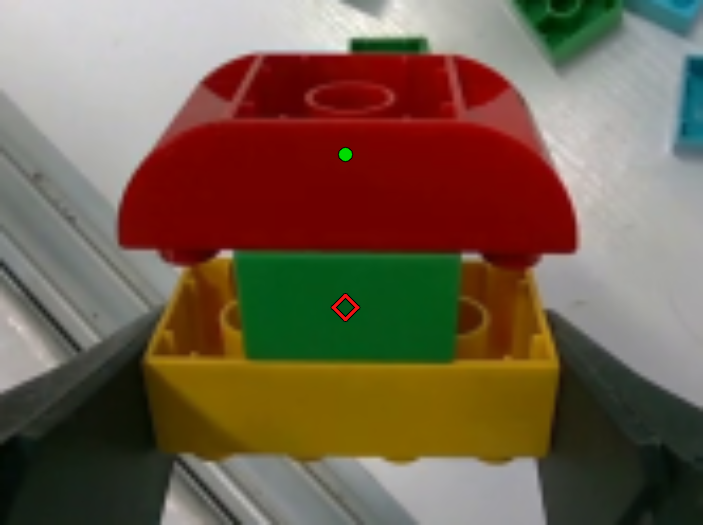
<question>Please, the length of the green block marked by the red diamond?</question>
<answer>The overall length of the green block marked by the red diamond works out to 31 mm.</answer>
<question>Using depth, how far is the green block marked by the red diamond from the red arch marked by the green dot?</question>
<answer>Measured in 3D, the distance from the green block marked by the red diamond to the red arch marked by the green dot is 24 mm.</answer>
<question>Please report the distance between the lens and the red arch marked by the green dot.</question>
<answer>The camera sees the red arch marked by the green dot at a depth of 98 mm.</answer>
